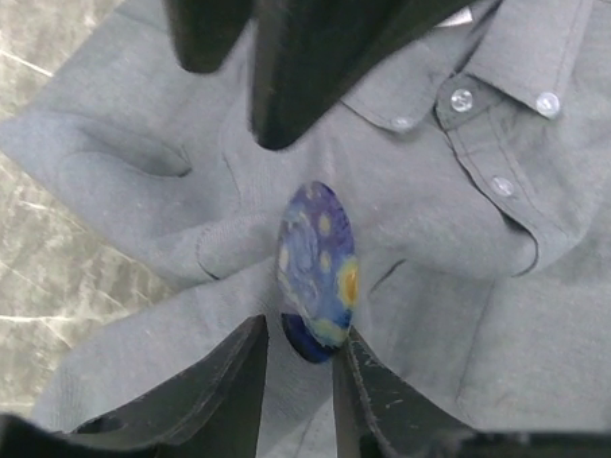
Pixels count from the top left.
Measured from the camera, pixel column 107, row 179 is 23.2cm away.
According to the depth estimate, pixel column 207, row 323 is 18.3cm from the camera.
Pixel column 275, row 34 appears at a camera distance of 9.4cm.
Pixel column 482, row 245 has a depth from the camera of 21.4cm.
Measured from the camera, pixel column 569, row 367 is 24.9cm away.
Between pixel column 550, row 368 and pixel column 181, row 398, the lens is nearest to pixel column 181, row 398.
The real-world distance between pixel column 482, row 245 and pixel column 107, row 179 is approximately 16.1cm.
